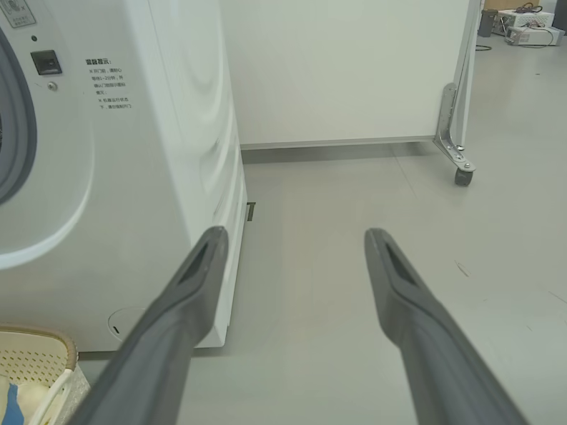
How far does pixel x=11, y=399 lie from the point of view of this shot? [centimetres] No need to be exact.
44

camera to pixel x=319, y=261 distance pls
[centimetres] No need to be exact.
73

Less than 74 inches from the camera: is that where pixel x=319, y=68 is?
Yes.

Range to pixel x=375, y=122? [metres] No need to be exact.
0.99

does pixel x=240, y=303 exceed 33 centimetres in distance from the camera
Yes.

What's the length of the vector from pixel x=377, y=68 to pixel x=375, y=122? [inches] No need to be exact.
6

